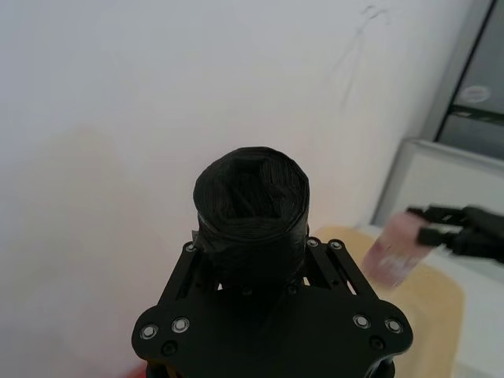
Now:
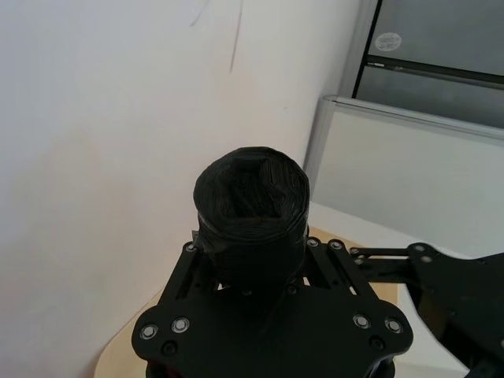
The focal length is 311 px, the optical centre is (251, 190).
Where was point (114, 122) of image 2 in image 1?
[273, 143]
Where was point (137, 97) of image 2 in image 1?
[287, 129]
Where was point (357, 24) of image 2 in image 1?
[445, 76]
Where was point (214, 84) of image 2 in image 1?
[328, 124]
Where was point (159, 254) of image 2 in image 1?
hidden
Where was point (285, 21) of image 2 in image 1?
[382, 79]
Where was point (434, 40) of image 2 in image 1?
out of view
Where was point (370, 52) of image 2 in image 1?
[456, 102]
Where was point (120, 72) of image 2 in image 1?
[283, 114]
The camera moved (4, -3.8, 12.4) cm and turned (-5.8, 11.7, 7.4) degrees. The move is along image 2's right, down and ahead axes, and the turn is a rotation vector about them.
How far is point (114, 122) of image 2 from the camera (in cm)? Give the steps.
Match in image 1: (273, 143)
Lens distortion: small
With the camera's turn undone = (273, 143) rotated by (5.8, -11.7, -7.4) degrees = (201, 111)
Parallax in x = 201 - 114 = 87 px
Pixels from centre = 201 - 251 = -50 px
Depth = (focal length · move right - pixels from centre · move ahead) / parallax = (311 · 4 - (-50) · 12.4) / 87 = (1244 - (-620)) / 87 = 1864 / 87 = 21.4 cm
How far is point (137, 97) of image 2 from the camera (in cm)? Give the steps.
Match in image 1: (287, 129)
Lens distortion: small
With the camera's turn undone = (287, 129) rotated by (5.8, -11.7, -7.4) degrees = (213, 95)
Parallax in x = 213 - 137 = 76 px
Pixels from centre = 213 - 251 = -38 px
Depth = (focal length · move right - pixels from centre · move ahead) / parallax = (311 · 4 - (-38) · 12.4) / 76 = (1244 - (-471.2)) / 76 = 1715.2 / 76 = 22.6 cm
